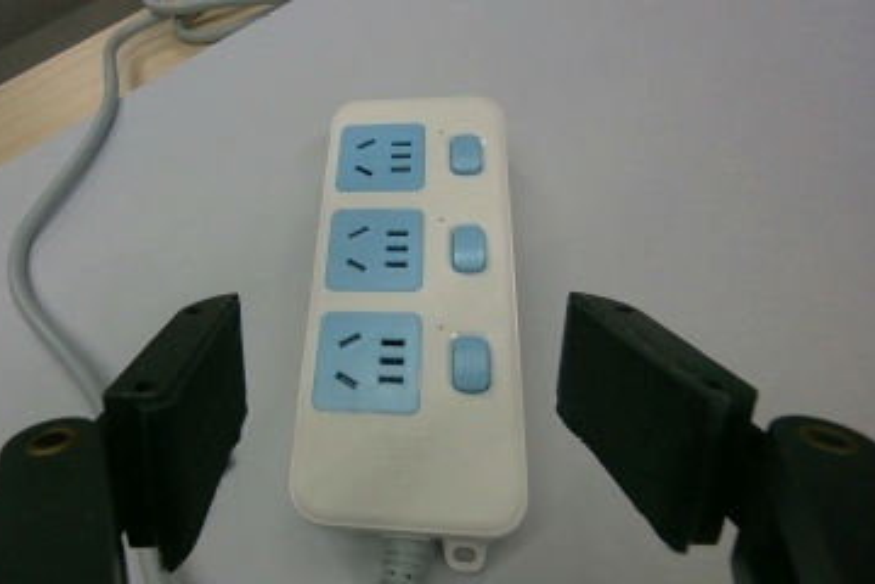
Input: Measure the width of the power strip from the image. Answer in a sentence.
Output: The power strip measures 6.9 centimetres across.
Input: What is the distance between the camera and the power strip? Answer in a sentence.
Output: Looking through the camera, the power strip is about 15.8 centimetres away.
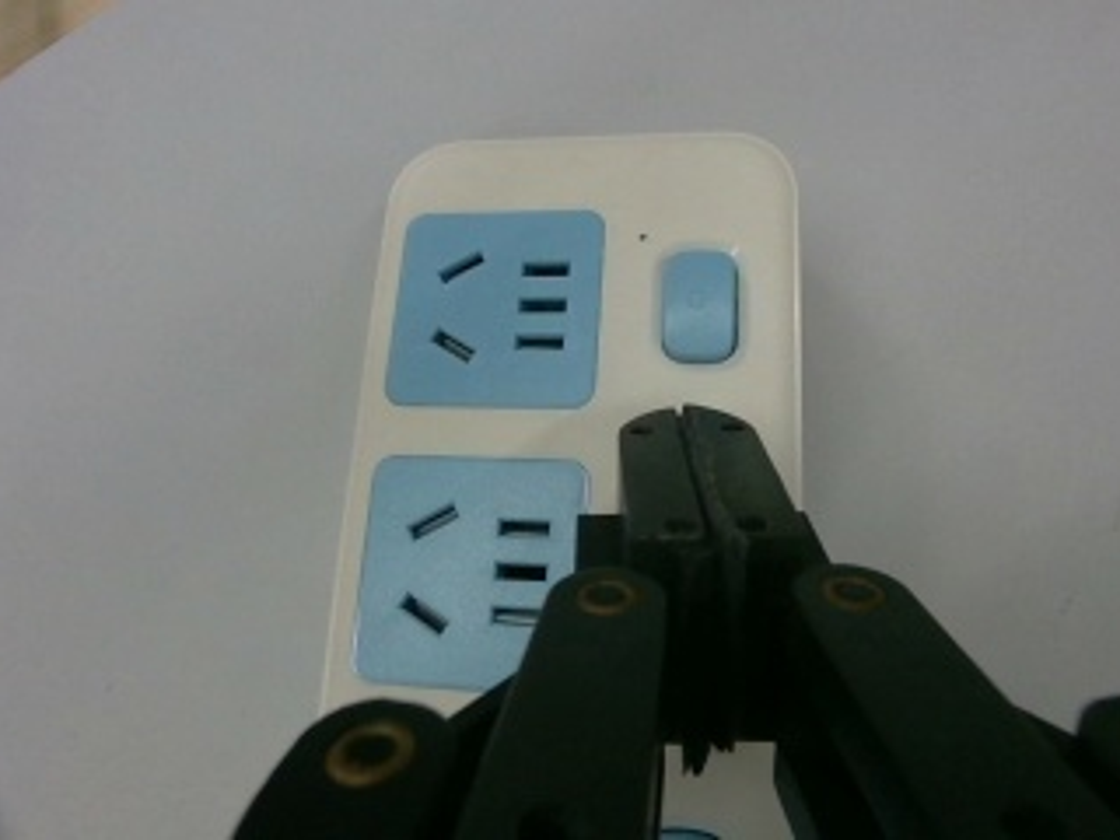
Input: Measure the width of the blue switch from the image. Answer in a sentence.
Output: The blue switch measures 1.1 centimetres across.
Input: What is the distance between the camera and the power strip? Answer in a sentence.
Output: Looking through the camera, the power strip is about 12.1 centimetres away.
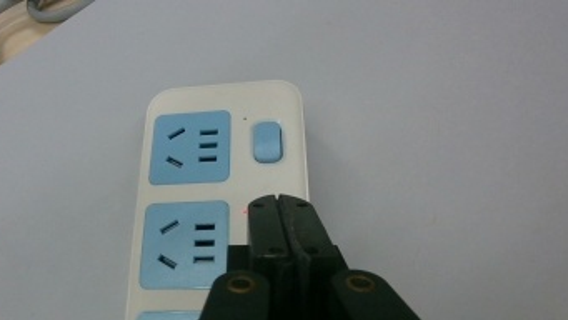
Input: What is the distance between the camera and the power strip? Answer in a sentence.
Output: Looking through the camera, the power strip is about 15.0 centimetres away.
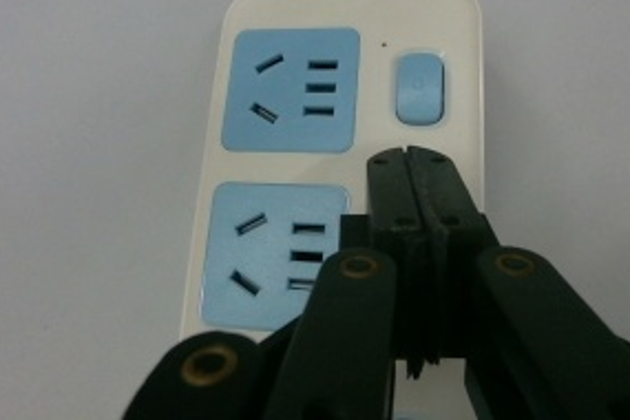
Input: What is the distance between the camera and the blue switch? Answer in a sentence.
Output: Looking through the camera, the blue switch is about 11.9 centimetres away.
